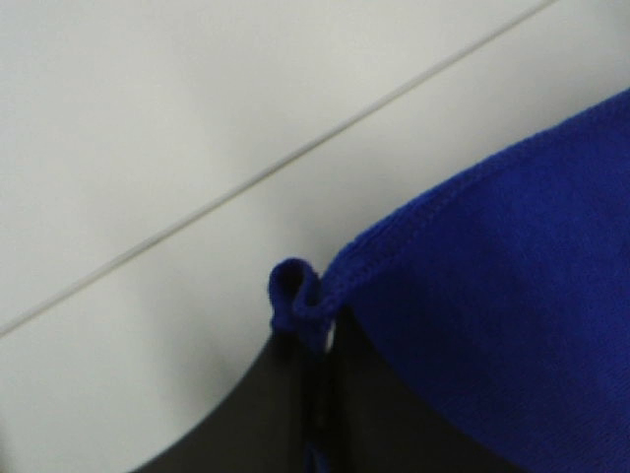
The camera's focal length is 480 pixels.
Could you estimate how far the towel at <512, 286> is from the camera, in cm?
15.5 centimeters
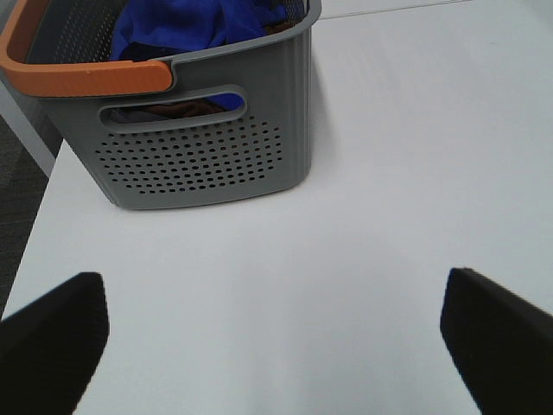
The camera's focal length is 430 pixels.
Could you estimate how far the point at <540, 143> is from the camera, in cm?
48.1 centimeters
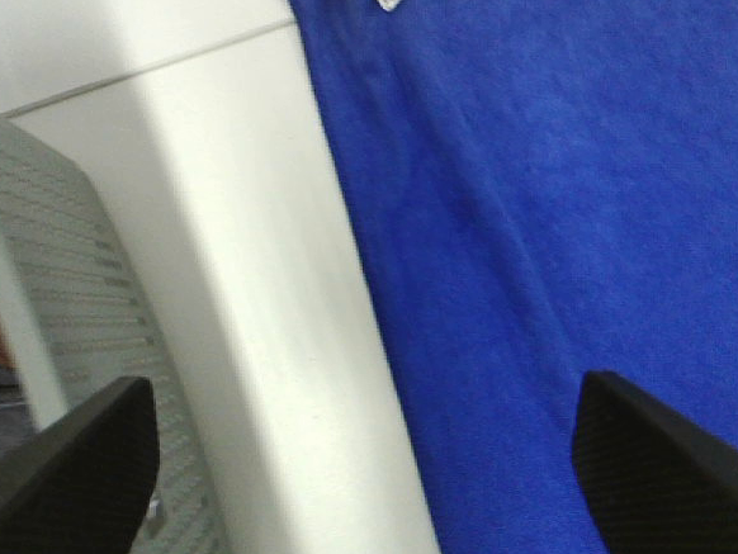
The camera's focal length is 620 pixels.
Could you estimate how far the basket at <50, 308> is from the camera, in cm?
22.8 centimeters
